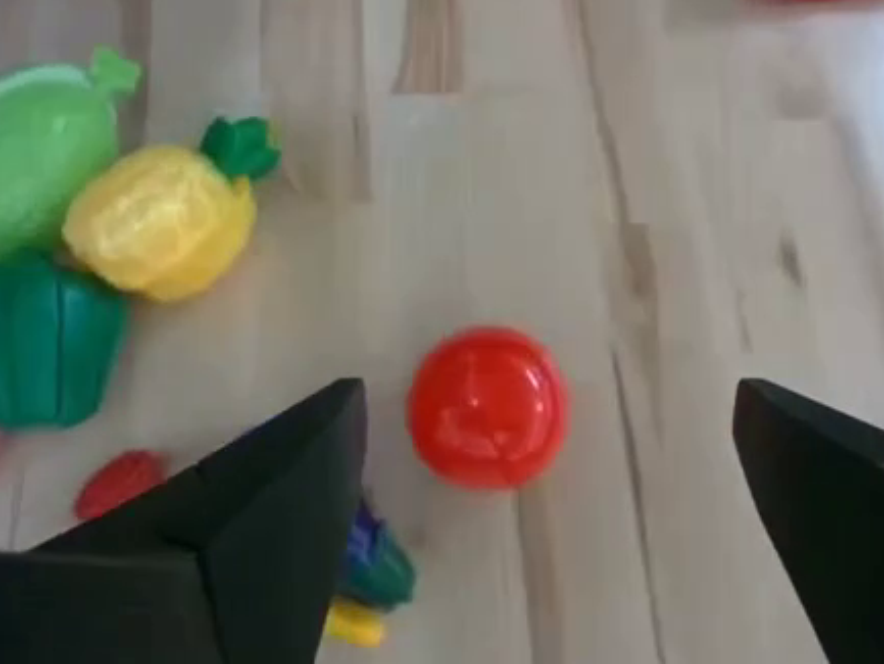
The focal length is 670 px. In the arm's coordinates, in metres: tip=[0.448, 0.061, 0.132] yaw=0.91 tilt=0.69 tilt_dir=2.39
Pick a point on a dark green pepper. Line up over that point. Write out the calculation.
Dark green pepper: pixel (33, 338)
Spot straight below the gripper: (511, 460)
Gap right in the picture ≈ -0.143 m
Gap up in the picture ≈ 0.032 m
Picture right, in the arm's axes = (cos(yaw), sin(yaw)) = (cos(0.91), sin(0.91)) = (0.614, 0.790)
Picture up, in the arm's axes = (-sin(yaw), cos(yaw)) = (-0.790, 0.614)
Move = gap right × picture right + gap up × picture up = -0.143 × (0.614, 0.790) + 0.032 × (-0.790, 0.614) = (-0.113, -0.093) m
New position = tip + move = (0.448, 0.061) + (-0.113, -0.093) = (0.335, -0.032) m
Length of the move = √((-0.113)² + (-0.093)²) = 0.146 m
Lined up to begin with (within 0.02 m)? 0.146 ≥ 0.02, so no
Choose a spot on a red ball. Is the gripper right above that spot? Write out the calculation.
Red ball: pixel (484, 405)
Spot straight below the gripper: (511, 460)
Gap right in the picture ≈ -0.009 m
Gap up in the picture ≈ 0.016 m
Picture right, in the arm's axes = (cos(yaw), sin(yaw)) = (cos(0.91), sin(0.91)) = (0.614, 0.790)
Picture up, in the arm's axes = (-sin(yaw), cos(yaw)) = (-0.790, 0.614)
Move = gap right × picture right + gap up × picture up = -0.009 × (0.614, 0.790) + 0.016 × (-0.790, 0.614) = (-0.018, 0.003) m
New position = tip + move = (0.448, 0.061) + (-0.018, 0.003) = (0.430, 0.064) m
Length of the move = √((-0.018)² + 0.003²) = 0.018 m
Lined up (within 0.02 m)? 0.018 < 0.02, so yes
